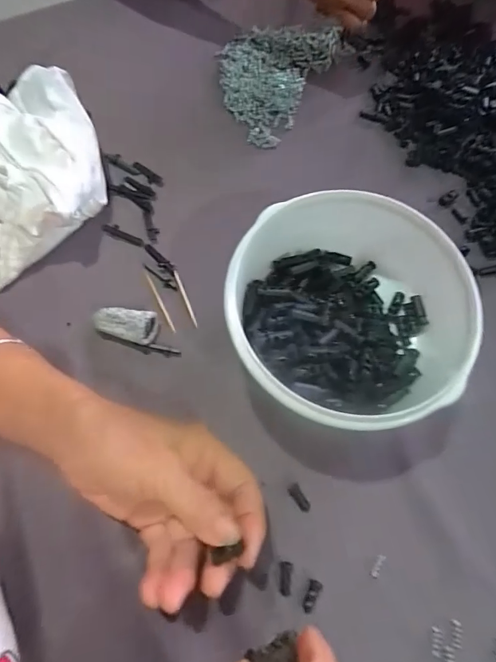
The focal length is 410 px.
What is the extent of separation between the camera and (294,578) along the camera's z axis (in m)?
0.280

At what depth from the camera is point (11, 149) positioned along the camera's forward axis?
33.2 centimetres

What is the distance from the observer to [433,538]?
284 millimetres

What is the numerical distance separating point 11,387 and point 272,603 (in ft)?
0.683

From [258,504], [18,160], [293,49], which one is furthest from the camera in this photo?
[293,49]

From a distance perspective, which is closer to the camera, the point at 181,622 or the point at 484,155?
the point at 181,622

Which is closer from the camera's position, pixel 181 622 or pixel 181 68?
pixel 181 622

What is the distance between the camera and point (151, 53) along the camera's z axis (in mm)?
448

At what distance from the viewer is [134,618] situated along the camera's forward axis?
10.94 inches

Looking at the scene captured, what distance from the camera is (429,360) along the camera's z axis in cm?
32.2

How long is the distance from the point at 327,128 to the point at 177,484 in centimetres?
35.1

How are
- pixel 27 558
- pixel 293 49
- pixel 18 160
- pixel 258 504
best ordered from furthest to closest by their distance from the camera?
pixel 293 49, pixel 18 160, pixel 27 558, pixel 258 504

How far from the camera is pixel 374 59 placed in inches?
16.58

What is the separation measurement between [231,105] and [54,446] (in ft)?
1.130

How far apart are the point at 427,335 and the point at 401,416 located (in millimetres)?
114

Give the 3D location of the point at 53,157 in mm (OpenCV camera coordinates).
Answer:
(-158, -144, 331)

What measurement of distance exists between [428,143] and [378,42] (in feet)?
0.505

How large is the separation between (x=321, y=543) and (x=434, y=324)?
0.181m

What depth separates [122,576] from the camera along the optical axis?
0.285 metres

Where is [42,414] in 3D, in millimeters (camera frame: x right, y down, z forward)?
(-121, 46, 261)

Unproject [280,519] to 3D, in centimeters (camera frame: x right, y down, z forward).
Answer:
(2.4, 12.3, 29.4)

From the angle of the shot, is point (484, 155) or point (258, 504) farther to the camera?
point (484, 155)

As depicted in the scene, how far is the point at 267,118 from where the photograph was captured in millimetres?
396
